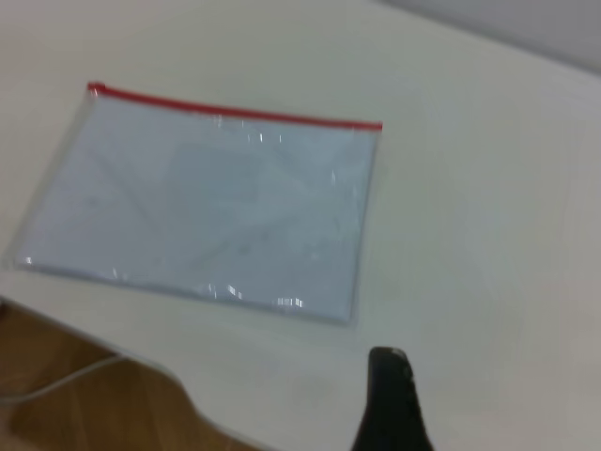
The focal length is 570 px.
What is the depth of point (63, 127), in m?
0.599
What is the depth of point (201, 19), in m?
0.702
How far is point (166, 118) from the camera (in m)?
0.616
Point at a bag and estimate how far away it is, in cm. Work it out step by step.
Position in the image: (215, 207)
Edge pixels: (48, 174), (363, 224)
Apparent size = sqrt((363 - 48)^2 + (224 - 174)^2) = 319 px
Real size ≈ 31.4 cm
Depth = focal length * real size / apparent size = 570 * 31.4 / 319 = 56.1 cm
